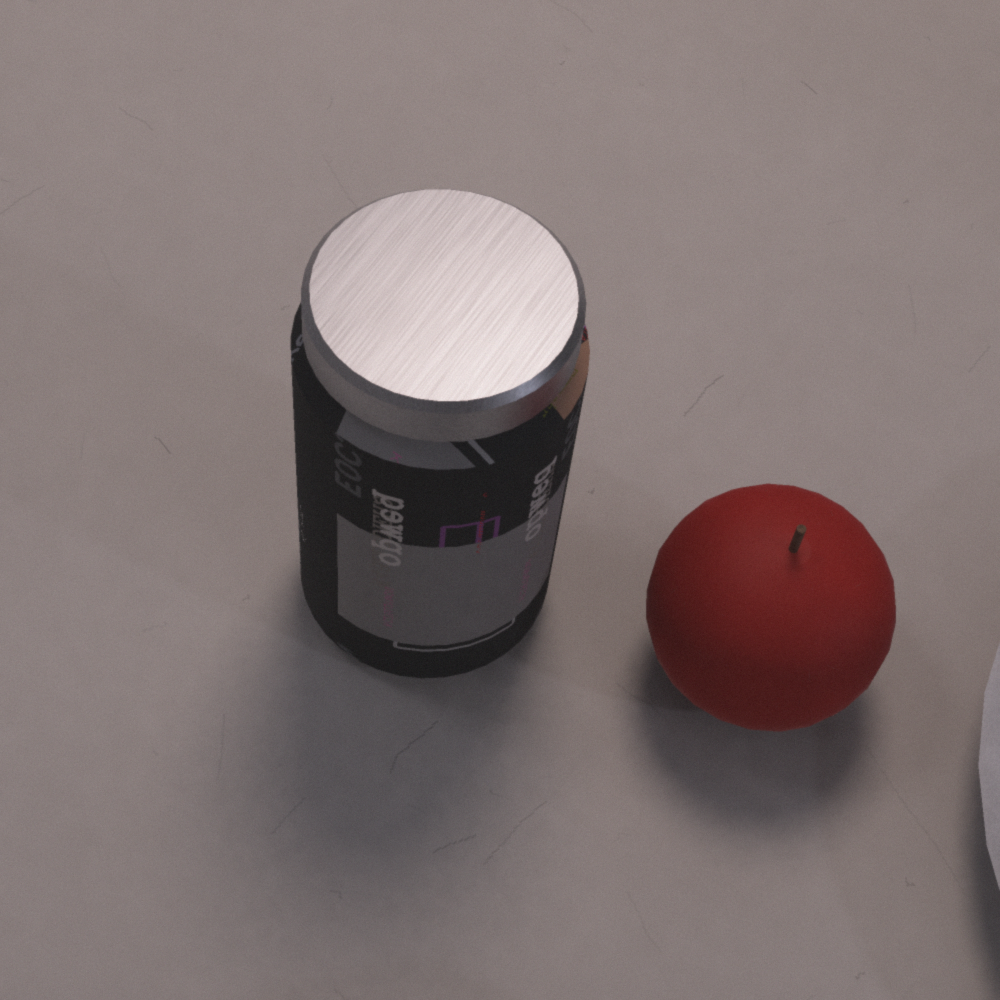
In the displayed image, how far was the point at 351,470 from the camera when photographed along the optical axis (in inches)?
16.74

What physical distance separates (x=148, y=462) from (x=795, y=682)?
20.3cm

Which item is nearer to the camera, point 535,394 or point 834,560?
point 535,394

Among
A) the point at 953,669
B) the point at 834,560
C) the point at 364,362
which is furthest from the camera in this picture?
the point at 953,669

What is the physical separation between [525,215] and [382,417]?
0.063 metres

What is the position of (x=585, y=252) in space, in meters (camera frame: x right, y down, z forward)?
(0.028, -0.081, 0.595)

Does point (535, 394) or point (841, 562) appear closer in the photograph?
point (535, 394)

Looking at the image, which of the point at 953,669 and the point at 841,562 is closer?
the point at 841,562

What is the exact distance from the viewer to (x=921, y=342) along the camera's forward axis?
23.03 inches

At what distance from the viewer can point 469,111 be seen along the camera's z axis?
625 mm

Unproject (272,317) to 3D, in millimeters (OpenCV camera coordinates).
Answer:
(-71, -57, 572)

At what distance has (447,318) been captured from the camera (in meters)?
0.411

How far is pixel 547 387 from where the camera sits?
0.409 metres

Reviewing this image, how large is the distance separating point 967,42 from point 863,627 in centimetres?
28.6

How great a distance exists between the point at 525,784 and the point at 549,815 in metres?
0.011

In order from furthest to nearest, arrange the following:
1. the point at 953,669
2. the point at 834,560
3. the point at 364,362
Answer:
the point at 953,669, the point at 834,560, the point at 364,362

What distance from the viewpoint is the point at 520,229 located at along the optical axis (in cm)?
42.7

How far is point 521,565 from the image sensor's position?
1.536 feet

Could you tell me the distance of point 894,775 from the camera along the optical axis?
50.3 centimetres

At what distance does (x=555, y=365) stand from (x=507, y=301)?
0.020 m

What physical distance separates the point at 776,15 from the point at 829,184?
8.1 cm

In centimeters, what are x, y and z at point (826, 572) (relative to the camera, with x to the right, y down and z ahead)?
(8.3, 1.9, 46.6)

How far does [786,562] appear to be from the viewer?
46.5cm
